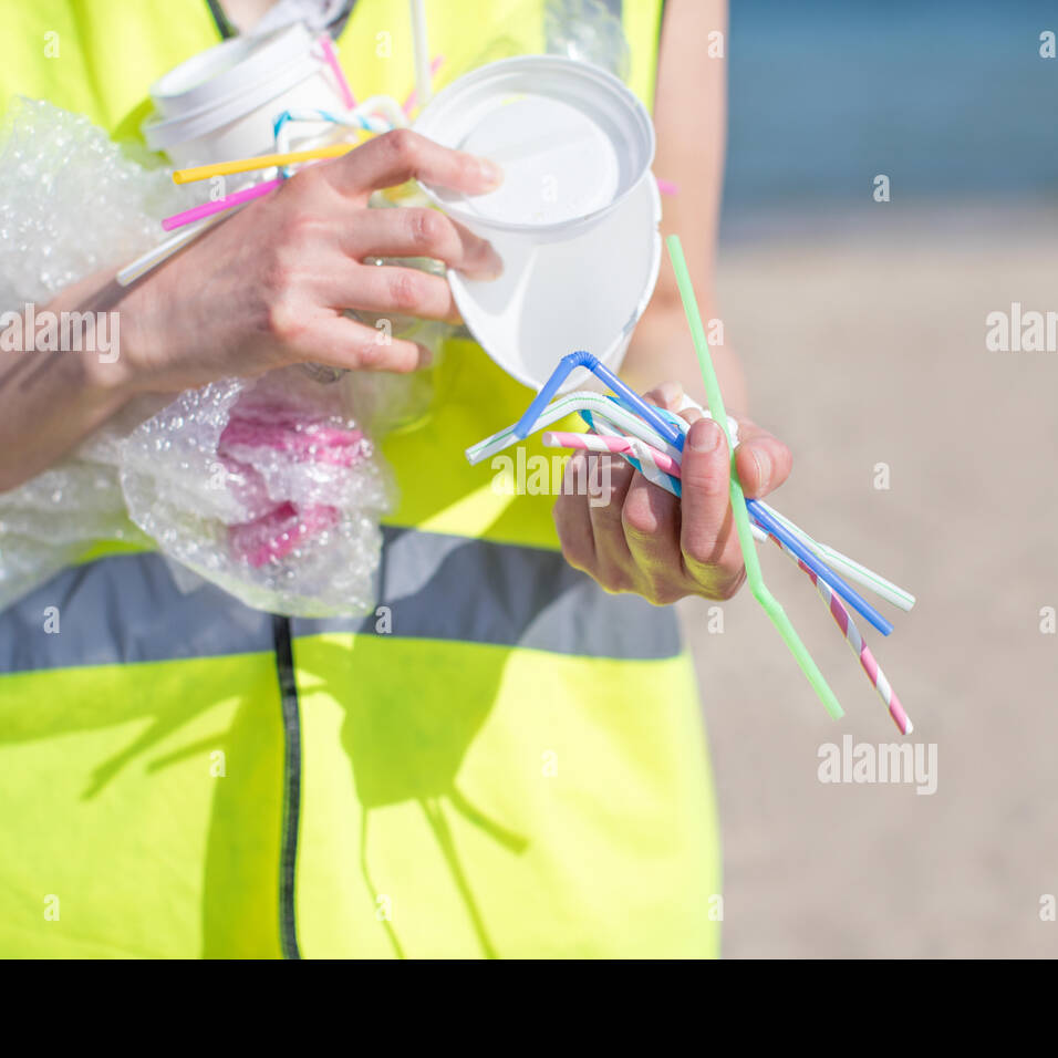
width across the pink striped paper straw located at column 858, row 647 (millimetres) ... 6
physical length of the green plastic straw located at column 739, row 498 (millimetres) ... 192
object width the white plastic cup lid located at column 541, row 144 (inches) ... 4.0
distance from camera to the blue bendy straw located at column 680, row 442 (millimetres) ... 591
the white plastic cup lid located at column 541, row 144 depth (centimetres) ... 65.1
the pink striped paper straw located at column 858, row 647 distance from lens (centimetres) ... 60.0
